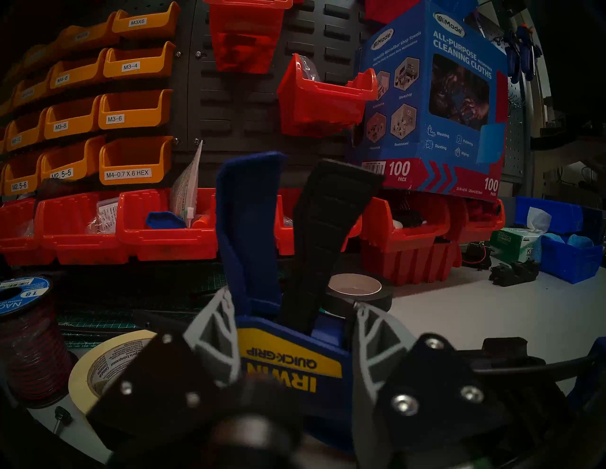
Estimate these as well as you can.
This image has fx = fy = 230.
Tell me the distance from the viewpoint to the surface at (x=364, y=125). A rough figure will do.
34 cm
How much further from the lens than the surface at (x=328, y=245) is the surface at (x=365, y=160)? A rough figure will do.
25 cm
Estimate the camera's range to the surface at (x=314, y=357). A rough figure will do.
9 cm
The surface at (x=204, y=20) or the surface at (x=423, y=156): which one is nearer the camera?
The surface at (x=423, y=156)
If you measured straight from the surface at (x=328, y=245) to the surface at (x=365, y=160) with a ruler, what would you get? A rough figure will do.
29 cm
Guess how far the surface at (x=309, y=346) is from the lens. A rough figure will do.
9 cm
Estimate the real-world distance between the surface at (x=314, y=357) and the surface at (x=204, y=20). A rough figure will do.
51 cm
